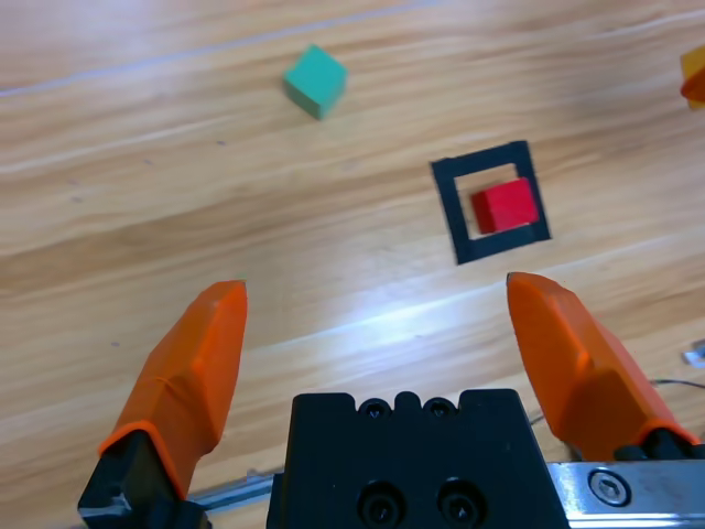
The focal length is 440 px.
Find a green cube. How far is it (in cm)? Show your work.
Location: (314, 83)
Opposite edges: (298, 103), (334, 59)
Size in the image = √((334 − 298)² + (103 − 59)²) = 57 px
Actual size ≈ 5.0 cm
Distance from the camera = focal length × actual size / size in the image = 440 × 5.0 / 57 = 38.6 cm
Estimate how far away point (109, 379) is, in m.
0.389
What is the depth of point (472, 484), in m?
0.065
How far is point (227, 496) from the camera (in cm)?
38.8
